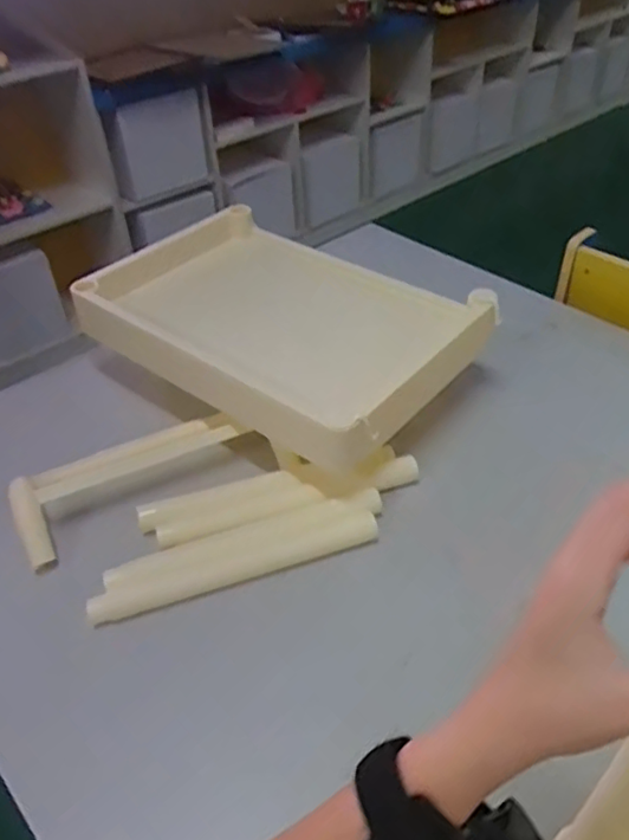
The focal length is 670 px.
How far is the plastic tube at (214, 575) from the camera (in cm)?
70.6
